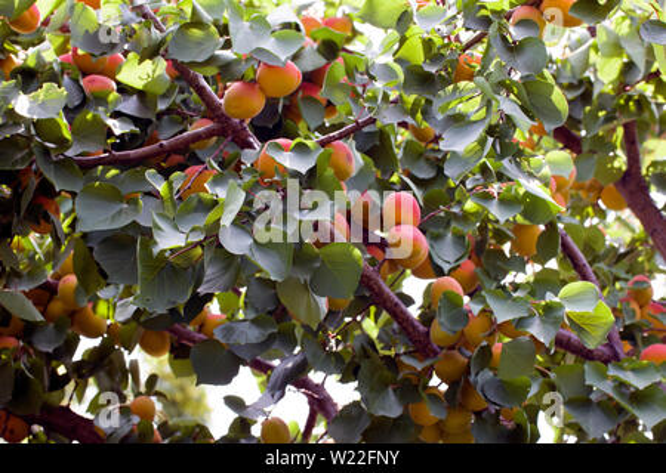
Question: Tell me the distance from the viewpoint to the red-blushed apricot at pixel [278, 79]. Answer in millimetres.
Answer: I'd estimate 1054 mm.

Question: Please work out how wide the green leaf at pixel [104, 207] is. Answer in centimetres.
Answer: roughly 5.8 cm

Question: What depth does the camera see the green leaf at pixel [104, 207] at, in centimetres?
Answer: I'd estimate 103.9 cm.

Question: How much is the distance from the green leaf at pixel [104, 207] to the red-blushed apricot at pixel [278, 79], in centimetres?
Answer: About 20.0 cm apart.

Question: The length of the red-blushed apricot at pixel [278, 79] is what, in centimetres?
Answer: It comes to about 4.3 cm.

